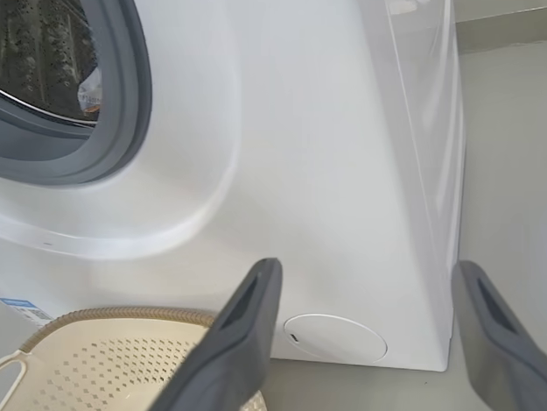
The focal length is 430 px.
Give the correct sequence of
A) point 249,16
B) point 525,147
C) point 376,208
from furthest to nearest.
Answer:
point 525,147 → point 376,208 → point 249,16

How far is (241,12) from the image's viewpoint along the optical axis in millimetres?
208

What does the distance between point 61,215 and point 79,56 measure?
0.255 metres

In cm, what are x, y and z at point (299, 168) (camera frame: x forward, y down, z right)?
(26.9, -2.3, 1.7)

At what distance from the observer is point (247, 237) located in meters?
0.342

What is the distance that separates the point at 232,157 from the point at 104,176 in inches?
5.58

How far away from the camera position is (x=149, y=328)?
1.633 feet

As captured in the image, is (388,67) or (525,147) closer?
(388,67)

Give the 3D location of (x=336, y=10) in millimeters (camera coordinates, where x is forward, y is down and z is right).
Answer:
(189, -87, 28)

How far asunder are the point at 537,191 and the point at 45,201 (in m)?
0.589

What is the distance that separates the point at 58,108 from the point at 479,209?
1.707 ft

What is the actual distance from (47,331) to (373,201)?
42.8cm

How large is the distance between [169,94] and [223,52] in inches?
2.37

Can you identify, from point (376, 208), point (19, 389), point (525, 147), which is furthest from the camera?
point (525, 147)

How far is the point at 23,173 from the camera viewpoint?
16.15 inches

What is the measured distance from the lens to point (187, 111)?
28.9cm

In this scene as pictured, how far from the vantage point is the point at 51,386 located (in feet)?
1.736

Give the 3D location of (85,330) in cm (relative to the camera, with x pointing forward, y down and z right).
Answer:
(53.0, 14.2, -20.9)

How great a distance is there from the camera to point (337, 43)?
19.9 cm

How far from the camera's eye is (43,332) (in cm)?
52.6

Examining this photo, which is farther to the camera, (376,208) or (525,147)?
(525,147)

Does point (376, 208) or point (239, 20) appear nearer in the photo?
point (239, 20)

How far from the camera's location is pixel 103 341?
53.8 centimetres
